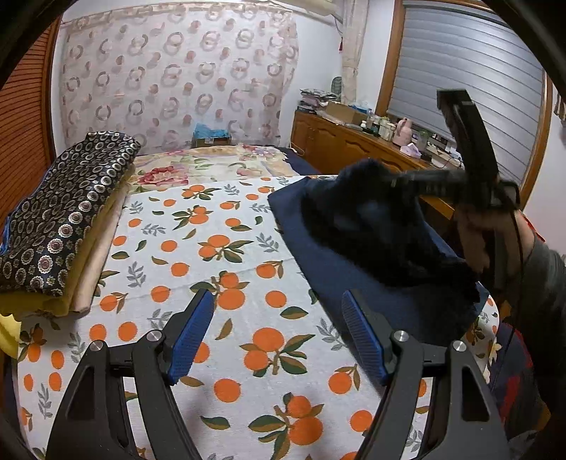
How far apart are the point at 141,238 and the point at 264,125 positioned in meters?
2.062

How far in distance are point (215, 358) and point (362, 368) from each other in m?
0.126

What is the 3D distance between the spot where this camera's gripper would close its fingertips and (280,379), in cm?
7.7

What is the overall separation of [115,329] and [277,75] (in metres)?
2.234

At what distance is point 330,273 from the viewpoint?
9.46 inches

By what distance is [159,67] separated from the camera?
46.97 inches

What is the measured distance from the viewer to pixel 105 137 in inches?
10.08

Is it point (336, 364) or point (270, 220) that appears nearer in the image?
point (336, 364)

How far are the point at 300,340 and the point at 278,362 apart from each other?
3.0 cm

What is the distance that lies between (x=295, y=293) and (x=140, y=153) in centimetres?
204.7

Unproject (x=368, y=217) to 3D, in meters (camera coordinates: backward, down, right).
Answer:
(-0.241, -0.025, 0.106)

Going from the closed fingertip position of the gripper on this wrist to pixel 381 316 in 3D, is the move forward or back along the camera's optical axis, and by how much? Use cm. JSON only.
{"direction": "back", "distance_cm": 4.7}

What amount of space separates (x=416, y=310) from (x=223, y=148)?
1.340m

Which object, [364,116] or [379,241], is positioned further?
[364,116]

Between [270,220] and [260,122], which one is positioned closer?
[270,220]

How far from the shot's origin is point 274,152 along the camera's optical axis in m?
1.381

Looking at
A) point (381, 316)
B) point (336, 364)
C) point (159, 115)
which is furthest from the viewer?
point (159, 115)

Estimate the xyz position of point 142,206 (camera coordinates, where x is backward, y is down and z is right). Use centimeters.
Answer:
(-28.4, -4.8, -20.5)

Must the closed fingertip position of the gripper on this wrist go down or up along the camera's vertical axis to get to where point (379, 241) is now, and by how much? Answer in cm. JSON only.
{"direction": "up", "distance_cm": 3.1}

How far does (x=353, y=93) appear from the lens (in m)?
1.732

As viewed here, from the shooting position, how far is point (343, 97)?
176.4cm

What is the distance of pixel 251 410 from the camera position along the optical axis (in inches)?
4.81

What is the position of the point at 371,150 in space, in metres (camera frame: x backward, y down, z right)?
(-1.373, -0.626, 0.665)

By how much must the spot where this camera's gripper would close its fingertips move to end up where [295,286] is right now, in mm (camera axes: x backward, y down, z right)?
(-93, 15, 18)

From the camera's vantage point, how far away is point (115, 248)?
21.4 cm

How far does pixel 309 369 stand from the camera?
0.156 m

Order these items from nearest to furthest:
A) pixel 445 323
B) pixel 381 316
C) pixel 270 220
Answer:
pixel 381 316 → pixel 445 323 → pixel 270 220
